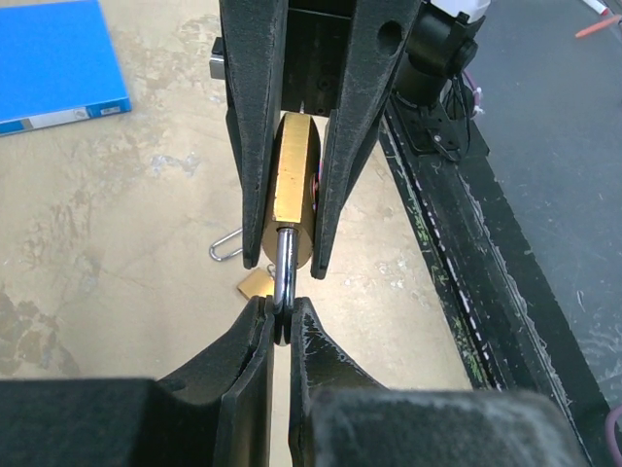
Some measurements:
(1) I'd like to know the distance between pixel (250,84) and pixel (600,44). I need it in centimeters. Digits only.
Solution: 87.5
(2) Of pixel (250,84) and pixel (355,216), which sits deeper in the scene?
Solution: pixel (355,216)
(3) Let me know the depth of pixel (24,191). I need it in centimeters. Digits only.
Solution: 44.1
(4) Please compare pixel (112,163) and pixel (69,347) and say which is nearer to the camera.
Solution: pixel (69,347)
